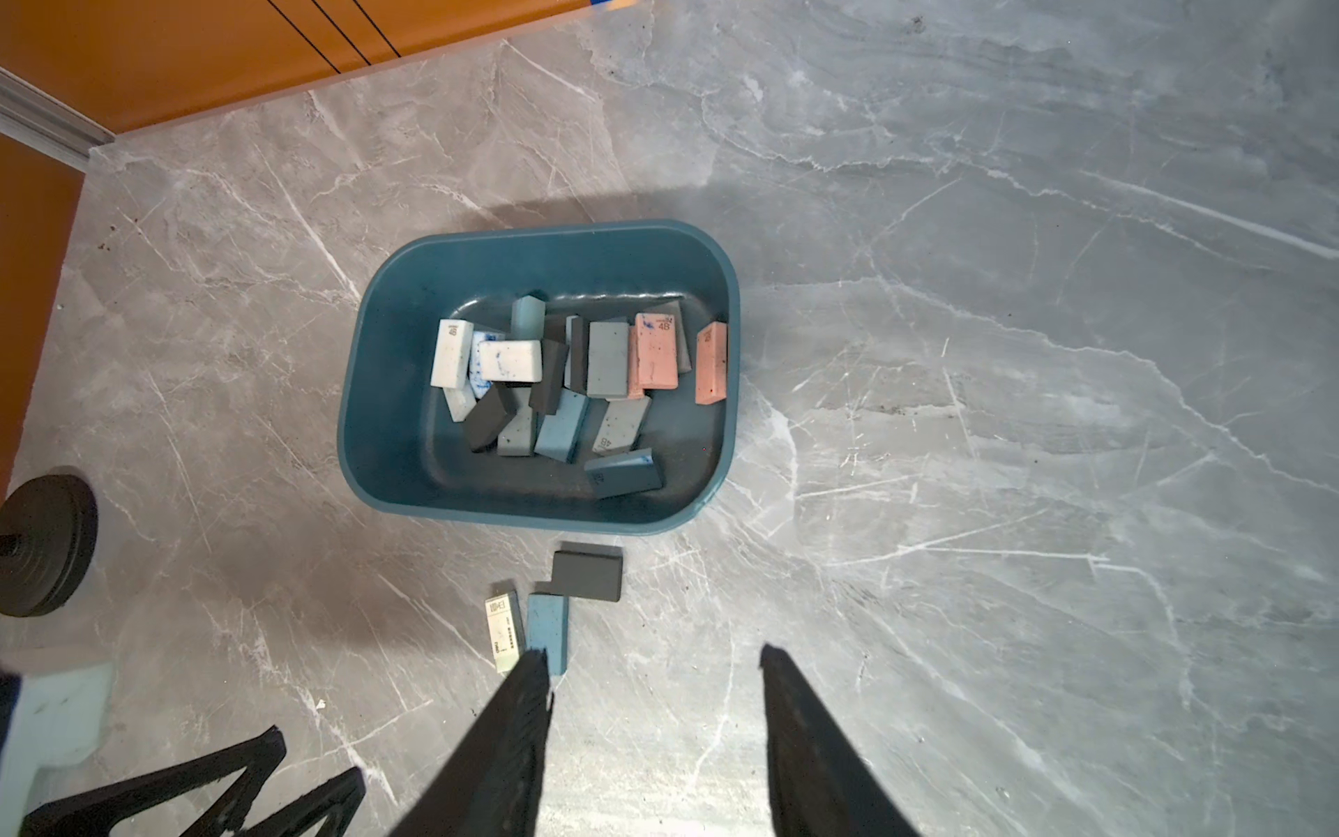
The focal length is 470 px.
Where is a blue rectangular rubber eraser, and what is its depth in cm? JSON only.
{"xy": [546, 626], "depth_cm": 29.6}
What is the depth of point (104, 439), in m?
0.433
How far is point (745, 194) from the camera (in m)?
0.330
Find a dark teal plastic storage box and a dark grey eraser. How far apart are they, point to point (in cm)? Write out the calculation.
Dark teal plastic storage box: at (602, 271), depth ≈ 31.4 cm
Dark grey eraser: at (495, 411), depth ≈ 31.3 cm
Difference across the image ≈ 11.2 cm
Depth difference = 31.4 - 31.3 = 0.1 cm
Total distance = sqrt(difference across the image^2 + depth difference^2) = sqrt(11.2^2 + 0.1^2) = 11.2 cm
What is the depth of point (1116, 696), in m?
0.233
